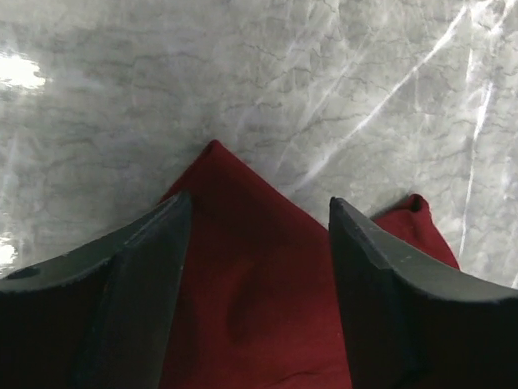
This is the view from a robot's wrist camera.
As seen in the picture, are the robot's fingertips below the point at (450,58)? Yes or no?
Yes
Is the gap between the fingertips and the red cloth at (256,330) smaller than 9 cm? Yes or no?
Yes
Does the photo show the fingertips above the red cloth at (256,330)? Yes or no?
Yes
